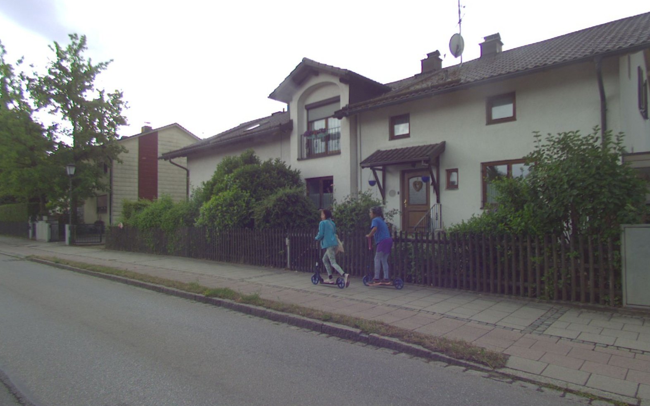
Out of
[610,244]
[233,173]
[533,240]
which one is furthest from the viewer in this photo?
[233,173]

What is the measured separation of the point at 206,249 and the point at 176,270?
6.69ft

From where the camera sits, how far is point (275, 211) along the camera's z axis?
11.0 m

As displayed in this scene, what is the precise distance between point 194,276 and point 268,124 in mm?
11274

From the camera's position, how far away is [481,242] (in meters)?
7.13

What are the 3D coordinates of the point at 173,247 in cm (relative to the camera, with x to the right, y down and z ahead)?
(-525, 149, 1420)

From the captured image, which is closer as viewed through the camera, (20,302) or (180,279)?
(20,302)

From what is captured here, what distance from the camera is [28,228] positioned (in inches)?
1042

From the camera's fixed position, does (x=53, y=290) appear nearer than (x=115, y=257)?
Yes

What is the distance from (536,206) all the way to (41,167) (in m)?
27.6

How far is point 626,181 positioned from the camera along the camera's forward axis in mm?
6334

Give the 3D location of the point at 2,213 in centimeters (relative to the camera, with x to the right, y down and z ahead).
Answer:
(-2498, 76, 3148)

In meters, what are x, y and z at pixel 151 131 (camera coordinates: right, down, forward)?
(-13.21, -5.28, 31.26)

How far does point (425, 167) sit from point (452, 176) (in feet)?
2.75

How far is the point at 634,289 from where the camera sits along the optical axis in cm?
580

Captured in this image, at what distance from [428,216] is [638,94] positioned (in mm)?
6729

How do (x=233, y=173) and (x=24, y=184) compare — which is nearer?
(x=233, y=173)

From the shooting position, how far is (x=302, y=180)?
51.7 ft

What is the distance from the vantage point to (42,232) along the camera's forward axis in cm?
2435

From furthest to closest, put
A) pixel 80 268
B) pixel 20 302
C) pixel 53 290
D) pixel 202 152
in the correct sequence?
1. pixel 202 152
2. pixel 80 268
3. pixel 53 290
4. pixel 20 302

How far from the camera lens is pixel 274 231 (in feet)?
35.3

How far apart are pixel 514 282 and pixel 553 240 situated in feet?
2.88

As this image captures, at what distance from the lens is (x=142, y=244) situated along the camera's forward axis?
15712 mm
